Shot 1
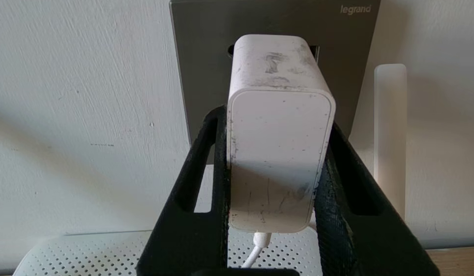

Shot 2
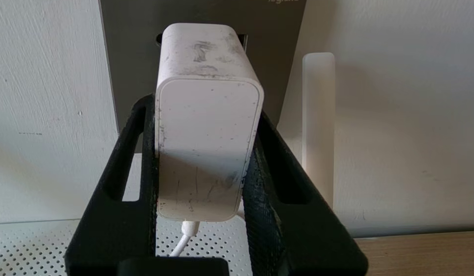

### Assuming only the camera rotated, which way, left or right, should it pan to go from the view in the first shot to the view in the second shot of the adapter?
right

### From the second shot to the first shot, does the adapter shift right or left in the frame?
right

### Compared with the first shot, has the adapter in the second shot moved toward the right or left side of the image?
left

